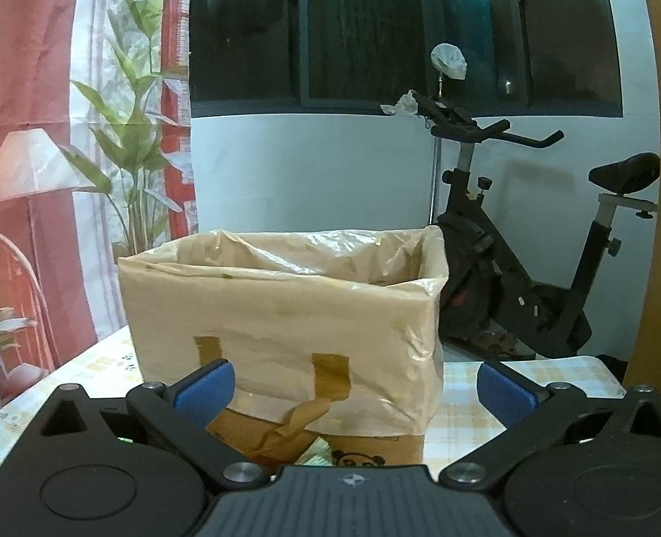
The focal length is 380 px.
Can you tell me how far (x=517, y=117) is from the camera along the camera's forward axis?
1305 mm

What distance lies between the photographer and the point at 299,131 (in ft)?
4.522

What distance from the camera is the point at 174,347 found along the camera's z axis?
0.327 m

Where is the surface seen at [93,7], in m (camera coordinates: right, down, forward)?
(-0.510, -0.543, 0.539)

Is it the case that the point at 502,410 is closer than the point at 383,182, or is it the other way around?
the point at 502,410

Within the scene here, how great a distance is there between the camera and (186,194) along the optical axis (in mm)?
926

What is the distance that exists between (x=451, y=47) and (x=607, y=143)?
913 mm

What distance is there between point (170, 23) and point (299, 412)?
0.962m

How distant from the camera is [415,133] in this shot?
165.0 centimetres

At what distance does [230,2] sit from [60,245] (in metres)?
1.240

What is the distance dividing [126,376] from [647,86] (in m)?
1.570

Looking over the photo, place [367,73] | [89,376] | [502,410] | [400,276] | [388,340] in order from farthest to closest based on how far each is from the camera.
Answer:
1. [367,73]
2. [89,376]
3. [400,276]
4. [388,340]
5. [502,410]

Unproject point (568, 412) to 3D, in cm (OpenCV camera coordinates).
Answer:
(5.3, 3.3, 6.9)

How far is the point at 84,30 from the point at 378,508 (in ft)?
2.895

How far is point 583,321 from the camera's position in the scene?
1014 millimetres

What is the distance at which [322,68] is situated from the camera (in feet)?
4.932

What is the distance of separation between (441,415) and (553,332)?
86.4 centimetres

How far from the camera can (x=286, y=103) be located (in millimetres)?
1429

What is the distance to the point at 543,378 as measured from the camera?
0.473m

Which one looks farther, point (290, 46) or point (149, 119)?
point (290, 46)

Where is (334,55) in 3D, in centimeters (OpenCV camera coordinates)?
(0.6, -96.0, 153.0)

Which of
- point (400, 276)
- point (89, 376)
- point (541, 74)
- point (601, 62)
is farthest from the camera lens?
point (541, 74)
